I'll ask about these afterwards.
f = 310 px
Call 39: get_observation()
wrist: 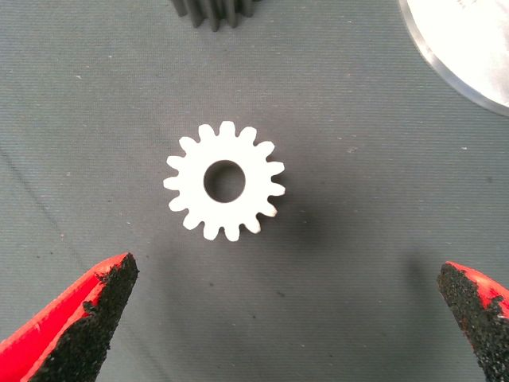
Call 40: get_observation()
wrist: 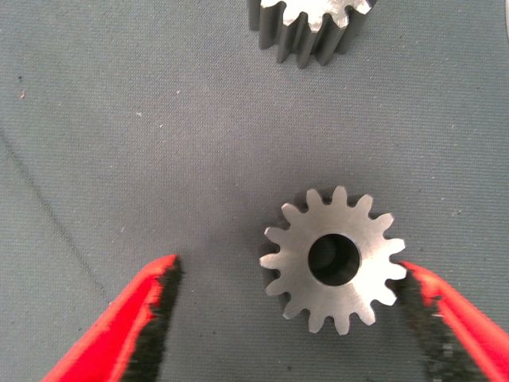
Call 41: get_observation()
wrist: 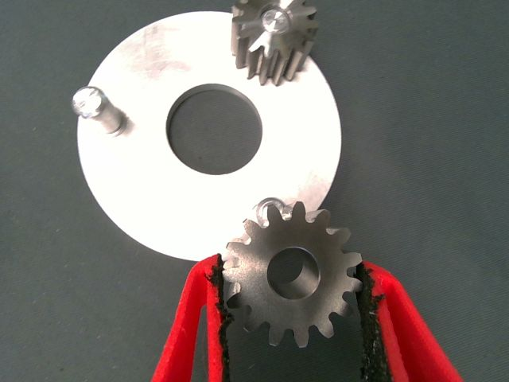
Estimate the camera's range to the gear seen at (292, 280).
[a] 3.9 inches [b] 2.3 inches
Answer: [a]
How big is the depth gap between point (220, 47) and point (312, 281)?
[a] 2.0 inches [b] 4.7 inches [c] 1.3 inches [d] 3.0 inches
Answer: [d]
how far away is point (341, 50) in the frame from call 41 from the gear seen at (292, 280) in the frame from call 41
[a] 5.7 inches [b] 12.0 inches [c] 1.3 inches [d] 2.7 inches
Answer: [a]
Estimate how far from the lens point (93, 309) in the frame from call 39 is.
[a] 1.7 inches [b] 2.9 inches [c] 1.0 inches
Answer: [b]
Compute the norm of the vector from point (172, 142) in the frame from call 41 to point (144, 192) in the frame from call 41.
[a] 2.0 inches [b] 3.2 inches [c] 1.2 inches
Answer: [c]
